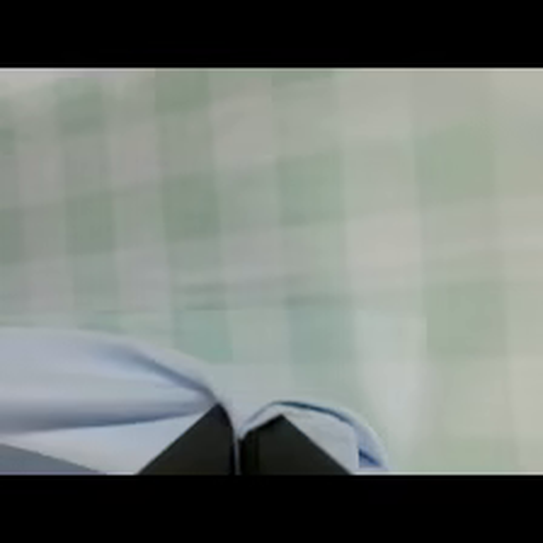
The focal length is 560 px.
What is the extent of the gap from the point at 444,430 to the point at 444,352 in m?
0.044

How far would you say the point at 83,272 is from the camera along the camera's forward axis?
15.92 inches

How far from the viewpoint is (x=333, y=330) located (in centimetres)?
33.8

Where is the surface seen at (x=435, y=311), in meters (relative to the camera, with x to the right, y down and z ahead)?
(0.113, 0.006, 0.316)

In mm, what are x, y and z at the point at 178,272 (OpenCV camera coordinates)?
(-39, -20, 376)

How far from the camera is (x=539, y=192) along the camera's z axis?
29.3 centimetres

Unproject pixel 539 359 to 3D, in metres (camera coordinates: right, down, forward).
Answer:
(0.162, 0.031, 0.297)

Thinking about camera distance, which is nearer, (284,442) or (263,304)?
(284,442)

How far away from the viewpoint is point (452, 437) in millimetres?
314

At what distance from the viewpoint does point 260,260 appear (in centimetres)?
35.4

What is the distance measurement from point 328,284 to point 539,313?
0.374 feet

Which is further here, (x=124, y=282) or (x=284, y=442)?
(x=124, y=282)

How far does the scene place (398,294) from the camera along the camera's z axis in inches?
12.71

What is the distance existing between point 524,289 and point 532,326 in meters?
0.020

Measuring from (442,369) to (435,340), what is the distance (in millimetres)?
17

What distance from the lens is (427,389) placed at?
31.9 cm

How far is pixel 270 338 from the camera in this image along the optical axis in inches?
13.94

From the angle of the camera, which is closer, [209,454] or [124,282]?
[209,454]

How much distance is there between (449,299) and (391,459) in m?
0.100

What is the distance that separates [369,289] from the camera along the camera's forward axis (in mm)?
329
